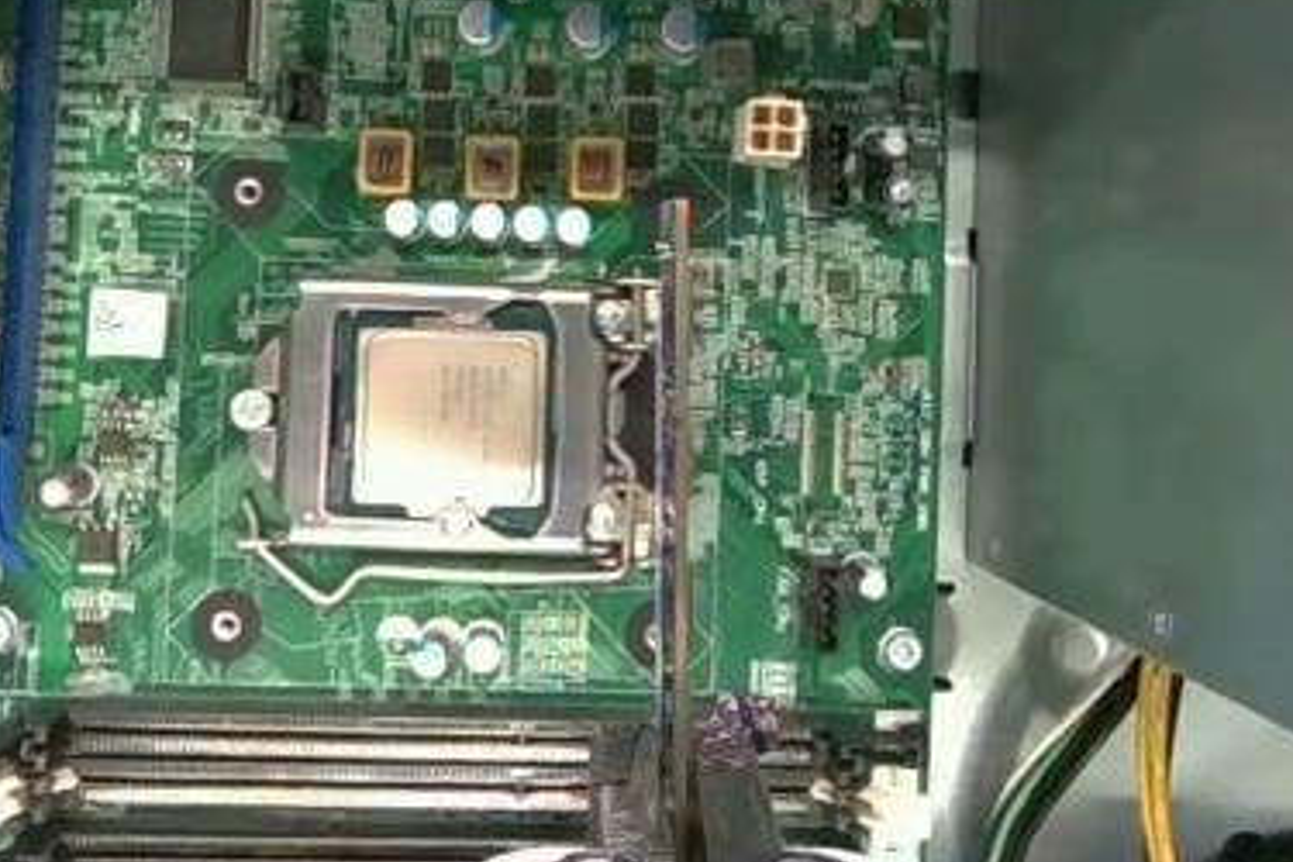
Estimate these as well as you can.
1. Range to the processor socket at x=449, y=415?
0.236 m.
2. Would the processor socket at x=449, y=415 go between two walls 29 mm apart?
no
